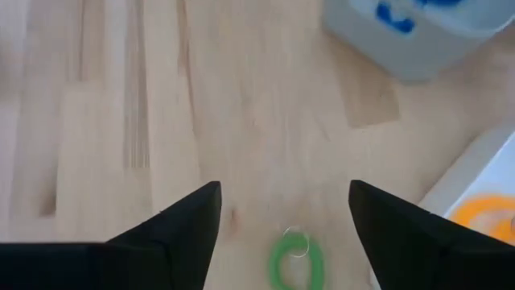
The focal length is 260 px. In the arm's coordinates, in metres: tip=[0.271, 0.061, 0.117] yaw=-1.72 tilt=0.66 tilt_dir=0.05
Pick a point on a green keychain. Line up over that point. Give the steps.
Green keychain: pixel (295, 242)
Going straight down, the gripper lands at: (291, 206)
Error right in the picture ~ 0.003 m
Error up in the picture ~ -0.029 m
Picture right, in the arm's axes = (cos(yaw), sin(yaw)) = (cos(-1.72), sin(-1.72)) = (-0.149, -0.989)
Picture up, in the arm's axes = (-sin(yaw), cos(yaw)) = (0.989, -0.149)
Move = error right * picture right + error up * picture up = 0.003 * (-0.149, -0.989) + (-0.029) * (0.989, -0.149) = (-0.029, 0.001) m
Goal = tip + move = (0.271, 0.061) + (-0.029, 0.001) = (0.242, 0.062) m
Length of the move = sqrt((-0.029)**2 + 0.001**2) = 0.029 m
Lined up already (within 0.02 m)? 0.029 >= 0.02, so no
